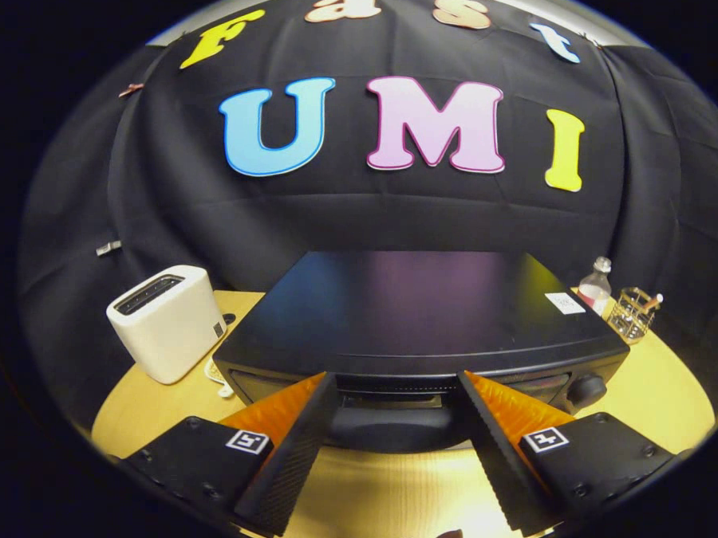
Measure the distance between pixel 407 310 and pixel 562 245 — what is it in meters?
0.745

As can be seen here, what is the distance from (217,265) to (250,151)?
41.2cm

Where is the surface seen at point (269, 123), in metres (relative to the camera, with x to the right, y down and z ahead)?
(-0.260, -0.447, 0.577)

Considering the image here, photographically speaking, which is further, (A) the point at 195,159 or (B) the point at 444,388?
(A) the point at 195,159

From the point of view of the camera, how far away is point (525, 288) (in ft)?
0.752

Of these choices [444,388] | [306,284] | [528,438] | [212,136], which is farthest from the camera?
[212,136]

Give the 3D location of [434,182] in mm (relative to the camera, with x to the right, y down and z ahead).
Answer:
(186, -254, 613)

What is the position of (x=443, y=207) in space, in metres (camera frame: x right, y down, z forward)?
(0.217, -0.186, 0.638)

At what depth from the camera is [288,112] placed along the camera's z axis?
56.3 cm

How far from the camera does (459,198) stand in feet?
2.043

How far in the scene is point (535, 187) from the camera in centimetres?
58.3

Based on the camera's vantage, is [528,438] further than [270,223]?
No

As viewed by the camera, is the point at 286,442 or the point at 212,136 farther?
the point at 212,136

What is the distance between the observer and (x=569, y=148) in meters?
0.514

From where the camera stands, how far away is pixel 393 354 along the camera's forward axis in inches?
6.49

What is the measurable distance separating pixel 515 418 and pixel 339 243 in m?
0.656

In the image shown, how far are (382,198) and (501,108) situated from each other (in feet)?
1.489

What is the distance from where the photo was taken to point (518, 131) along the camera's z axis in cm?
52.3

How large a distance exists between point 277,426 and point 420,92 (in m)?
0.753

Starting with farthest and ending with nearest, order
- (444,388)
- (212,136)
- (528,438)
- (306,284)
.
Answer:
(212,136), (306,284), (444,388), (528,438)

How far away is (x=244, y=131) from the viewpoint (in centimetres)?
58.6

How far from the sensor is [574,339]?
14.6 centimetres

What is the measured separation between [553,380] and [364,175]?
2.046ft
